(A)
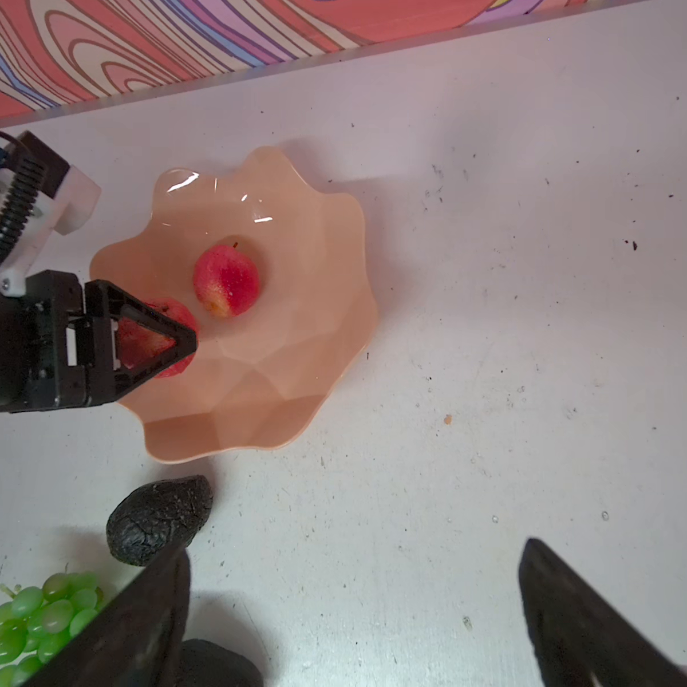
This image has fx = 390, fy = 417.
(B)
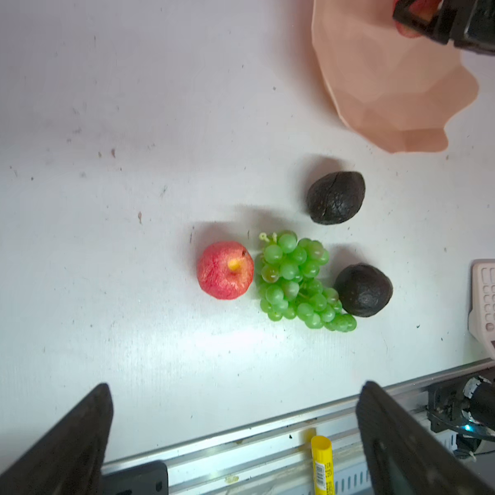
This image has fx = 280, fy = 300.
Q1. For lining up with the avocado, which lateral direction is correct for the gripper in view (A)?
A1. Left

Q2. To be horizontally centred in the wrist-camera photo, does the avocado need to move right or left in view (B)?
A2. Left

